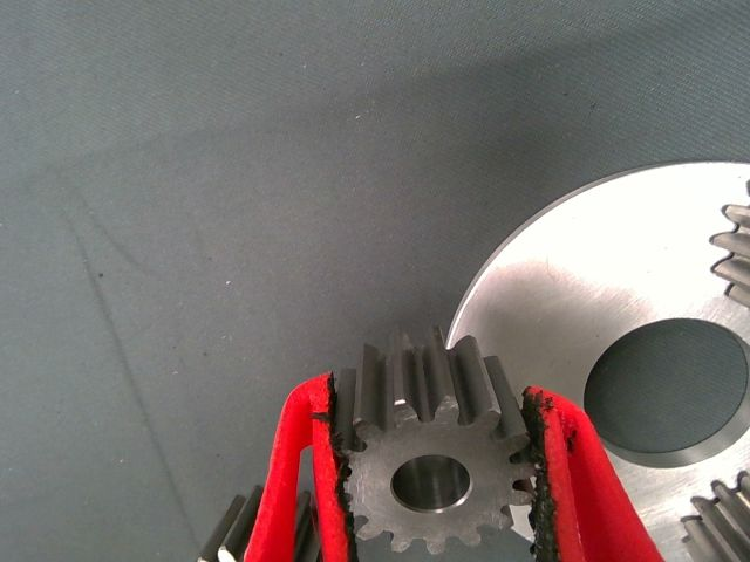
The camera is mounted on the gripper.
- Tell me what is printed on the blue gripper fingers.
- The fingers are red, with no visible printing.
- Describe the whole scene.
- Two red gripper fingers with ragged black inner pads hold a metal gear with a hole through its center. To the right, a round silvery metal plate with a dark round opening lies on a dark grey surface, with more toothed parts at the right edge. Part of another toothed piece shows at the bottom, behind the left finger.
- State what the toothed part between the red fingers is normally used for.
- It is a gear, normally used to transmit rotation and torque by meshing with other gears.
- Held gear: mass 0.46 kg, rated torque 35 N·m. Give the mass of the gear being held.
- 0.46 kg
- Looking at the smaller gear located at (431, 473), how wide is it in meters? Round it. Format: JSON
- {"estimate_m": 0.03}
